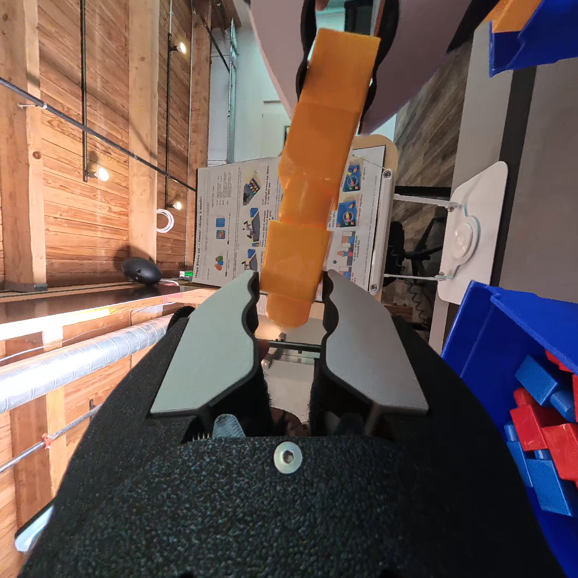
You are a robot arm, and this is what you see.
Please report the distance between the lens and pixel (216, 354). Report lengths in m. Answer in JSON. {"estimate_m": 0.08}
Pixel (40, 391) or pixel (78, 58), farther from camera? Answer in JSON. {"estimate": "pixel (78, 58)"}
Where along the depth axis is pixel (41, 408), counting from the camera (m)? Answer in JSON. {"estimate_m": 1.95}
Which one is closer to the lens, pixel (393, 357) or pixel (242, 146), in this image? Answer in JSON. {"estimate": "pixel (393, 357)"}
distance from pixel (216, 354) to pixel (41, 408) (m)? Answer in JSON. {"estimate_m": 2.88}
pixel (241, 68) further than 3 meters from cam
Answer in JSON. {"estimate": true}
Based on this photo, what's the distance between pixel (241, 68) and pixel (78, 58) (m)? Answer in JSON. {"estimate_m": 3.07}
